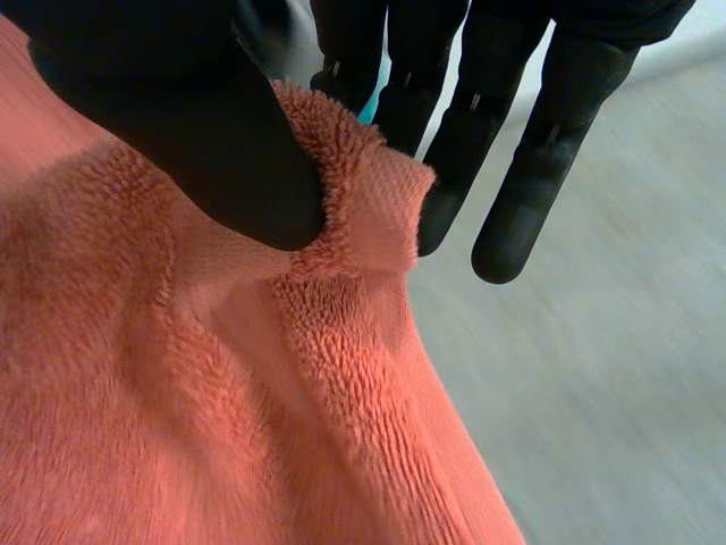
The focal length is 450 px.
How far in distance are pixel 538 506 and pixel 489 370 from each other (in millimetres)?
179

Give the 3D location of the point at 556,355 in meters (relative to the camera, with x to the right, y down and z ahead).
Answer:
(0.273, 0.120, 0.617)

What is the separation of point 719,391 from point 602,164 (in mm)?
398

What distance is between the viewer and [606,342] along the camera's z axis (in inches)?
23.72

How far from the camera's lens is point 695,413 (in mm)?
523

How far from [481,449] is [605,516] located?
0.499 ft

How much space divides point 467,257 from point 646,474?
384 mm

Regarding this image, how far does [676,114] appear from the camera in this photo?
75.8 cm

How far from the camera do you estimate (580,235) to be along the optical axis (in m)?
0.70

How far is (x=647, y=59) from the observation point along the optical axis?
2.676 feet

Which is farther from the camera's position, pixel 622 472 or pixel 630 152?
pixel 630 152

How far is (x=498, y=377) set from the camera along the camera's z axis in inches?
24.80

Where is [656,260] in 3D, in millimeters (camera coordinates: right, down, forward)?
(427, -12, 637)

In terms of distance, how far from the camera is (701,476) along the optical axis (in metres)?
0.49

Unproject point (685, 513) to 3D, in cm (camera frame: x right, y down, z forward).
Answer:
(35.3, 26.5, 47.9)

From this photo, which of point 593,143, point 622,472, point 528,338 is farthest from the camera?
point 593,143

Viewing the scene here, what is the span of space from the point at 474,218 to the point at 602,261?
0.22m

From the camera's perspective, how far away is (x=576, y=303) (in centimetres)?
64.5

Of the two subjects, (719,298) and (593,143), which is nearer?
(719,298)

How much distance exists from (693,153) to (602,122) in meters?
0.16

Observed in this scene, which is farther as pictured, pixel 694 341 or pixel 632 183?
pixel 632 183

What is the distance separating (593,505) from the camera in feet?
1.68

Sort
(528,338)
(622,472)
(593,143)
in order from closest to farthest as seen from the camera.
(622,472), (528,338), (593,143)
